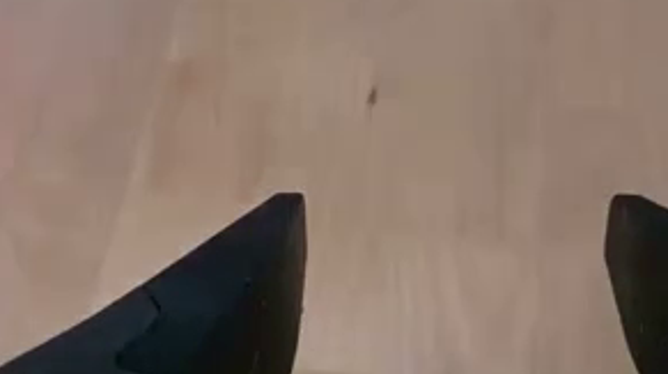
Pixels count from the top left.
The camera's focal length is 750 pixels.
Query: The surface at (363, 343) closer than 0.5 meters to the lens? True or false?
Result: true
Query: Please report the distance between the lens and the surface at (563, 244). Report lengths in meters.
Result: About 0.221 meters.
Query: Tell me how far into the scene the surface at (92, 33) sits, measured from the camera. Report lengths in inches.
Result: Depth: 11.4 inches.
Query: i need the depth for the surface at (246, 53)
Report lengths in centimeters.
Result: About 27.0 centimeters from the camera.
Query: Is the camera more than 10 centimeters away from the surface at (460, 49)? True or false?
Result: true
